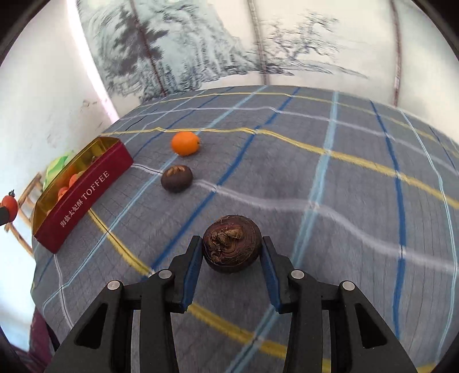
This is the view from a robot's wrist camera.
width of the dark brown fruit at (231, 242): 3.8 cm
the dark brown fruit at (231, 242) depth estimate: 10.9 cm
